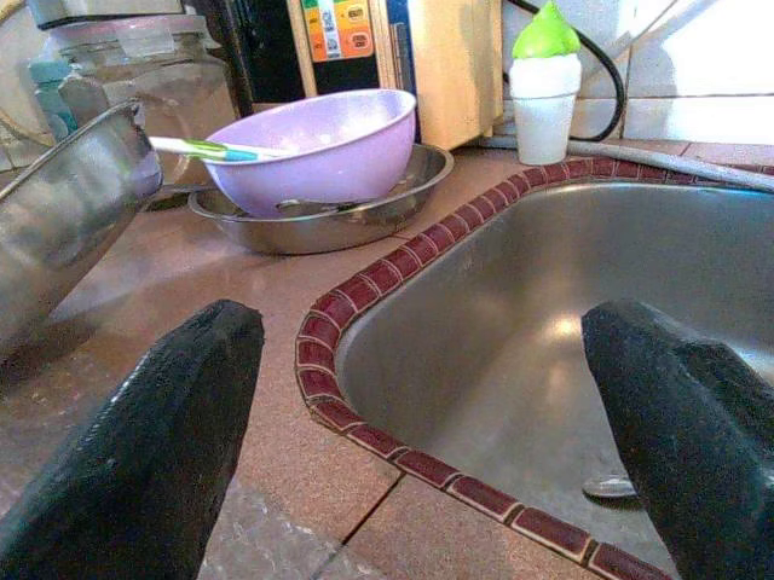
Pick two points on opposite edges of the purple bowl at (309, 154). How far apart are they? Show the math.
True span: about 12.5 cm
Edge pixels: (211, 173), (414, 134)
Span in the image = sqrt((414 - 211)^2 + (173 - 134)^2) = 207 px
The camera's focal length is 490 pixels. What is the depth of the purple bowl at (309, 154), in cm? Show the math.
Depth = focal length * true span / span in the image = 490 * 12.5 / 207 = 29.6 cm
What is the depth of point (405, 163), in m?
0.30
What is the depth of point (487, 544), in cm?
12.2
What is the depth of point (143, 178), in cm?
22.4
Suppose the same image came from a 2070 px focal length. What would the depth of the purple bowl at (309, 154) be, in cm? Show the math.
Depth = focal length * true span / span in the image = 2070 * 12.5 / 207 = 125.0 cm
